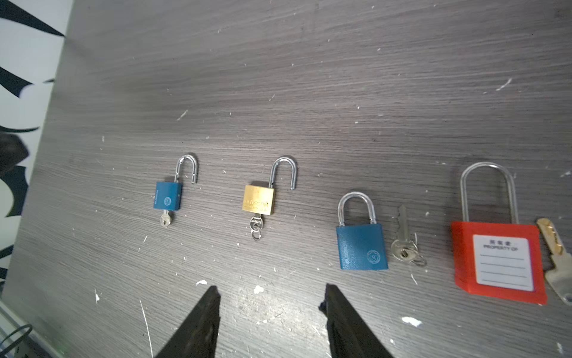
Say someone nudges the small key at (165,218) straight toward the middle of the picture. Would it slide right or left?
right

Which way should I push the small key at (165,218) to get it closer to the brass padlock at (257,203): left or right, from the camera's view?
right

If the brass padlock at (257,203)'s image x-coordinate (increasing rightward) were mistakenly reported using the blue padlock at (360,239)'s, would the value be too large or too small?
too large

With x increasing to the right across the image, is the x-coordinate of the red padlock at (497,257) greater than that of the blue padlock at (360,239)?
yes

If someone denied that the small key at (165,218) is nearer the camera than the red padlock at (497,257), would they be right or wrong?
right

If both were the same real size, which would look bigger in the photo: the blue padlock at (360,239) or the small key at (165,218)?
the blue padlock

